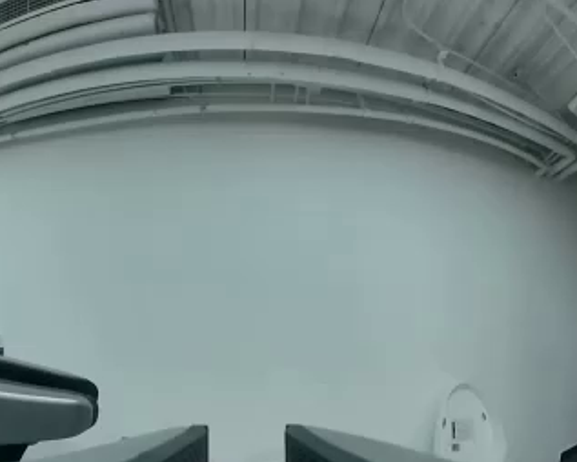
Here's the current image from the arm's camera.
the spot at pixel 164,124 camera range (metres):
1.57
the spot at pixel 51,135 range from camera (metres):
1.44
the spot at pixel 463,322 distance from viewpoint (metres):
1.36
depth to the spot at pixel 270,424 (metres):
1.00
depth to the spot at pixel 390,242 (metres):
1.47
